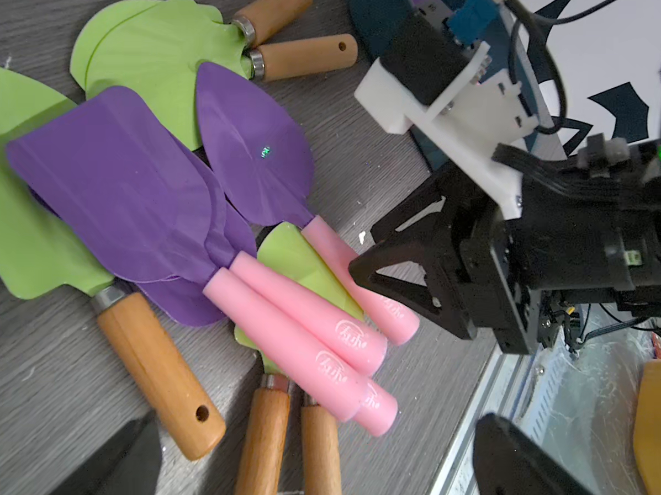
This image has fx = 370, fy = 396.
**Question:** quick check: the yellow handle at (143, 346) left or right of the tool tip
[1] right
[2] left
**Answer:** 2

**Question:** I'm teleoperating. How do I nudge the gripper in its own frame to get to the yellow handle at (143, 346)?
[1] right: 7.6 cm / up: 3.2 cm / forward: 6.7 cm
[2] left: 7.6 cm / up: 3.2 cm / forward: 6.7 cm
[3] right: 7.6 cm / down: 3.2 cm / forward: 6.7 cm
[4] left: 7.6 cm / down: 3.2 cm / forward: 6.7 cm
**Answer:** 4

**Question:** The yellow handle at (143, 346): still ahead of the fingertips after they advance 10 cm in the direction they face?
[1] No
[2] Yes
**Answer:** 1

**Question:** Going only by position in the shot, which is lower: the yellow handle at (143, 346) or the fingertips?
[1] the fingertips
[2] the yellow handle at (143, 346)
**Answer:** 1

